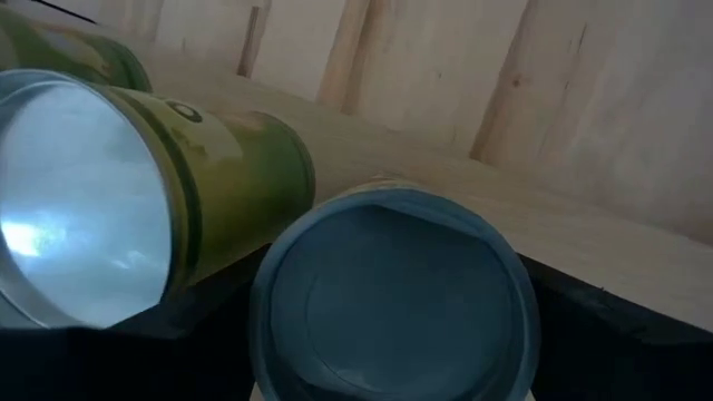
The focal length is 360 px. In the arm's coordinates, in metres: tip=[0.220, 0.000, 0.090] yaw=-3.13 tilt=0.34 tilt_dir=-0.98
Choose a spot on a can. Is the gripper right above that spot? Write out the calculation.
Can: at (152, 188)
Spot straight below the gripper: (392, 267)
Error right in the picture ≈ -0.048 m
Error up in the picture ≈ 0.025 m
Picture right, in the arm's axes = (cos(yaw), sin(yaw)) = (cos(-3.13), sin(-3.13)) = (-1.000, -0.012)
Picture up, in the arm's axes = (-sin(yaw), cos(yaw)) = (0.012, -1.000)
Move = error right × picture right + error up × picture up = -0.048 × (-1.000, -0.012) + 0.025 × (0.012, -1.000) = (0.048, -0.024) m
New position = tip + move = (0.220, 0.000) + (0.048, -0.024) = (0.268, -0.024) m
Length of the move = √(0.048² + (-0.024)²) = 0.054 m
Lined up (within 0.02 m)? 0.054 ≥ 0.02, so no
